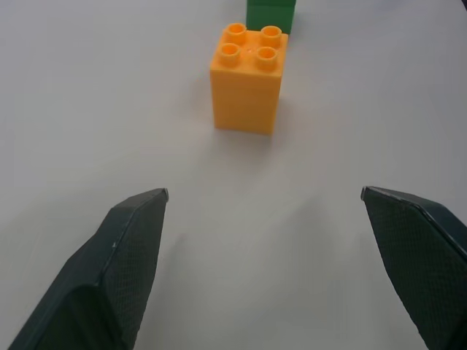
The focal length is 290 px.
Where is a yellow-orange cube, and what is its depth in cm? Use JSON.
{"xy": [249, 79], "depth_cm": 12.5}
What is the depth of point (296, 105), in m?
0.159
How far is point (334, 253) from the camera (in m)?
0.110
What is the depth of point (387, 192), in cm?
8.8
